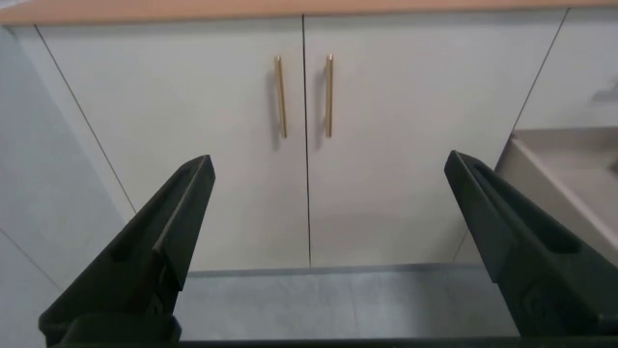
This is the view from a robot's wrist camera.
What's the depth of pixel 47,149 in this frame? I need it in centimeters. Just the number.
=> 53.2
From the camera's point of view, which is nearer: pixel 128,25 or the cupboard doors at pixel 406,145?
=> pixel 128,25
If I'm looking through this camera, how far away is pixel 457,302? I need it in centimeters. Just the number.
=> 91.6
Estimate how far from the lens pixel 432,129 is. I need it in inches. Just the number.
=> 23.6
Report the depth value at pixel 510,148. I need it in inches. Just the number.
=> 25.1
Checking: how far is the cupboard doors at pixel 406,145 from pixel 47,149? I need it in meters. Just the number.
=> 0.652
